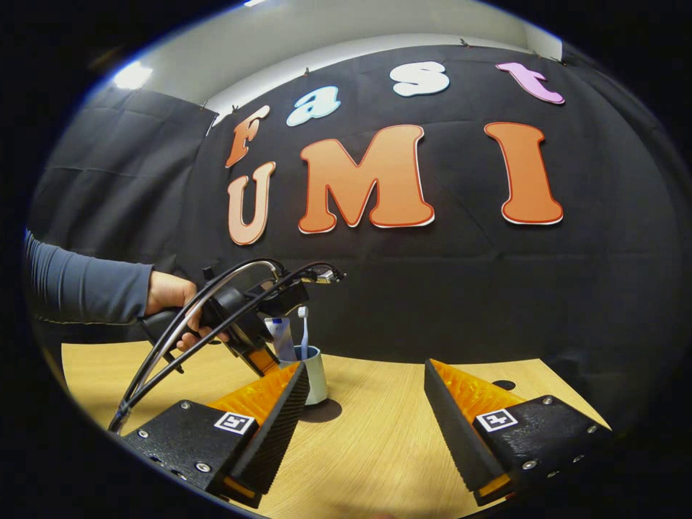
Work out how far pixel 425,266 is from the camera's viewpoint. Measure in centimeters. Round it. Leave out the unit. 47
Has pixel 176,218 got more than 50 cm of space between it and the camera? yes
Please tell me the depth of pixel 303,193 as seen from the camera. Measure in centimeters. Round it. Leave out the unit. 61
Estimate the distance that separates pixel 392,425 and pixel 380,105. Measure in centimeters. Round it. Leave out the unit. 81
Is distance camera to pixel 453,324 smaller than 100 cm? yes
